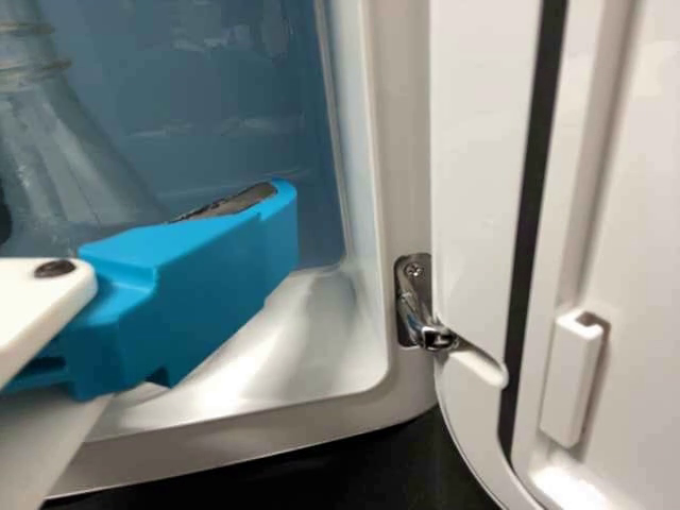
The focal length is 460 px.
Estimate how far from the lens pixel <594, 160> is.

Pixel <594, 160> sits about 7.5 cm away.

